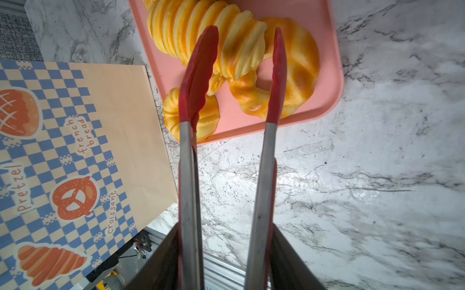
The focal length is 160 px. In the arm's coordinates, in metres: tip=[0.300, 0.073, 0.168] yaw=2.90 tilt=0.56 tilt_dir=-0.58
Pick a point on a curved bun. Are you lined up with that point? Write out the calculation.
Curved bun: at (301, 63)
Spot straight below the gripper: (224, 232)
Error right in the picture ~ 0.017 m
Error up in the picture ~ 0.098 m
Picture right, in the arm's axes = (cos(yaw), sin(yaw)) = (cos(2.90), sin(2.90)) = (-0.971, 0.239)
Picture up, in the arm's axes = (-sin(yaw), cos(yaw)) = (-0.239, -0.971)
Move = error right * picture right + error up * picture up = 0.017 * (-0.971, 0.239) + 0.098 * (-0.239, -0.971) = (-0.040, -0.091) m
New position = tip + move = (0.300, 0.073) + (-0.040, -0.091) = (0.260, -0.018) m
Distance to move = sqrt((-0.040)**2 + (-0.091)**2) = 0.099 m
Lined up (within 0.02 m)? 0.099 >= 0.02, so no
